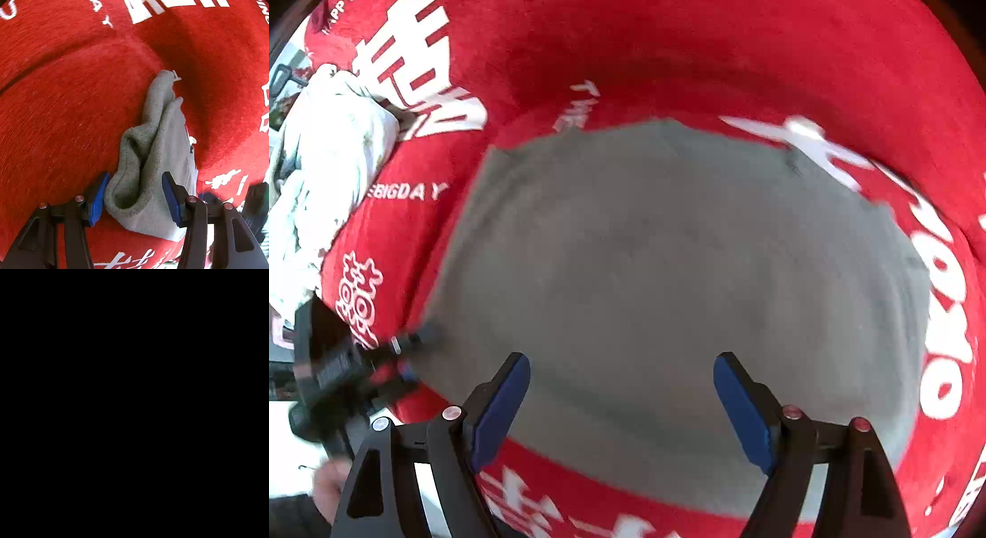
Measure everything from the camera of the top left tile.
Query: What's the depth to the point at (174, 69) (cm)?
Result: 31.1 cm.
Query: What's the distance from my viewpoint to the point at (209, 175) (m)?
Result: Depth: 0.539 m.
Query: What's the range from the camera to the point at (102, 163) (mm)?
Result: Somewhere near 115 mm.
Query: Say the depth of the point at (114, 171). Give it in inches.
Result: 4.9 in from the camera.
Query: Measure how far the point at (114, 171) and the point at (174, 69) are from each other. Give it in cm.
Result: I get 31.7 cm.
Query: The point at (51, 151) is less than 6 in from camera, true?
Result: yes
